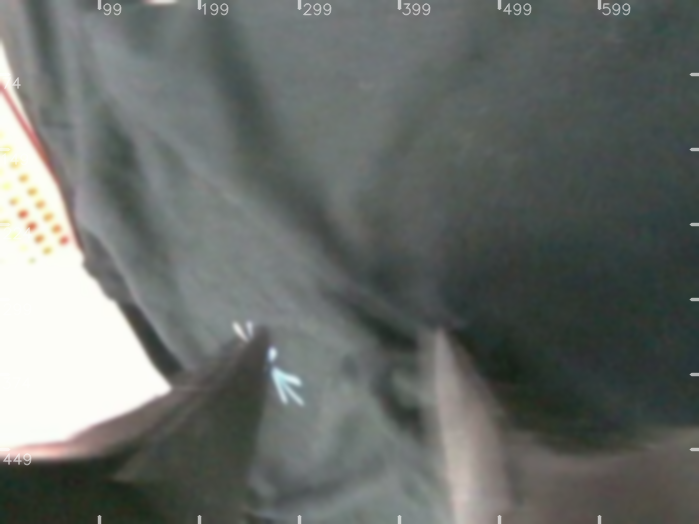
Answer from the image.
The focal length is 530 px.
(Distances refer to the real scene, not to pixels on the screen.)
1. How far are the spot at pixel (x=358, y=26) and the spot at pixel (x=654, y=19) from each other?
Approximately 57 millimetres
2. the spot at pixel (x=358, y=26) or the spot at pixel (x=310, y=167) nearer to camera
The spot at pixel (x=358, y=26)
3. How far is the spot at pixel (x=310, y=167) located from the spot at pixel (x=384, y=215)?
Approximately 28 millimetres
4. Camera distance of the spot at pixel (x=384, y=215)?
Approximately 132 millimetres
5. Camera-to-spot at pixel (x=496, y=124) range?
Approximately 96 millimetres
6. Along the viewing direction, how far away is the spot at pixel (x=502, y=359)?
Approximately 129 millimetres
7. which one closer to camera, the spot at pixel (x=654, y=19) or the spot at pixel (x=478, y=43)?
The spot at pixel (x=654, y=19)
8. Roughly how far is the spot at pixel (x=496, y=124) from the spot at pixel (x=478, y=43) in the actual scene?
Approximately 15 millimetres
